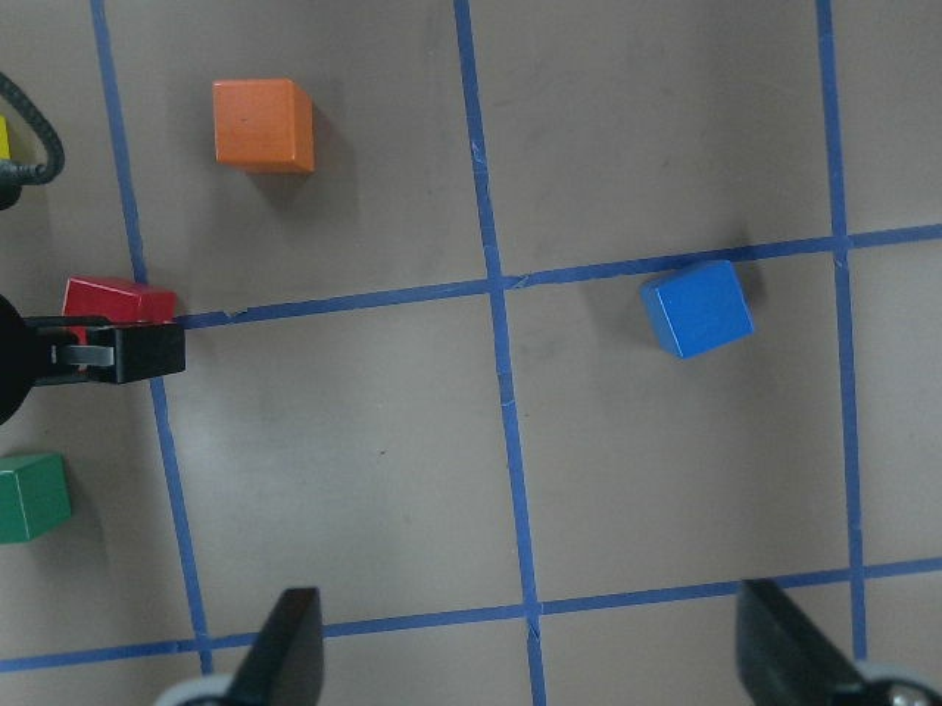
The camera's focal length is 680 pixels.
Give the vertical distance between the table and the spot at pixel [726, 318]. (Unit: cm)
5 centimetres
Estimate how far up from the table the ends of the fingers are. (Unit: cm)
33 centimetres
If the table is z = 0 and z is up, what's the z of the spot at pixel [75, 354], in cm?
15 centimetres
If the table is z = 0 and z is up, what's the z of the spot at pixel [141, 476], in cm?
0 centimetres
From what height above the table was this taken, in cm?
48 centimetres
